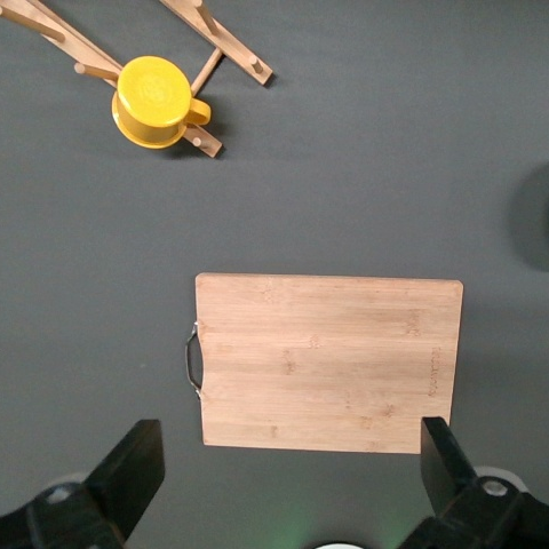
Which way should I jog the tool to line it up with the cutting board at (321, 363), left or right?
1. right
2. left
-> 1.
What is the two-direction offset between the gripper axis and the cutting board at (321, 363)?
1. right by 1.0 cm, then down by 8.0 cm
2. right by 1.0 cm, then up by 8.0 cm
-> 1.
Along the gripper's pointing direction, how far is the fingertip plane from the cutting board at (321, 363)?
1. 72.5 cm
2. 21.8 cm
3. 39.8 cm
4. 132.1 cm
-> 3.
